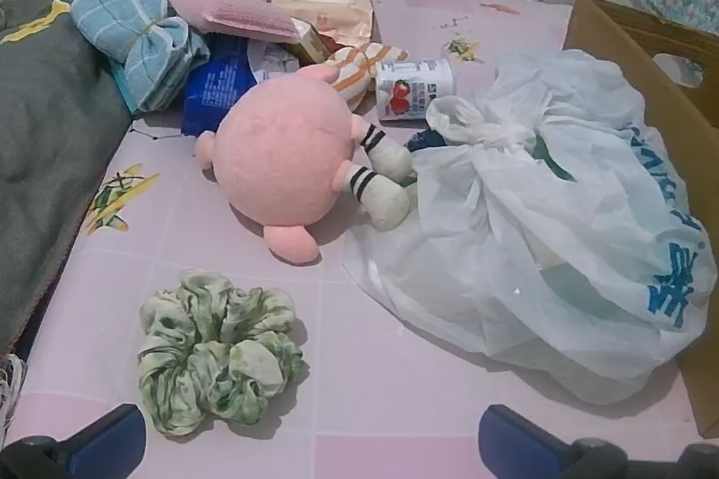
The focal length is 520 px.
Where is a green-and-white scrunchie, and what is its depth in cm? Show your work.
Location: (220, 352)
Endpoints: (138, 360), (289, 336)
Apparent size = √((289 - 138)² + (360 - 336)²) = 153 px
True size ≈ 7.6 cm
Depth = focal length · true size / apparent size = 520 · 7.6 / 153 = 25.8 cm
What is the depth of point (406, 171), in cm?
29.9
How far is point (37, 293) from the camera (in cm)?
27.1
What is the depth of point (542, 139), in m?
0.238
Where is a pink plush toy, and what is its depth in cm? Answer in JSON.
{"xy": [281, 150], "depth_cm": 29.2}
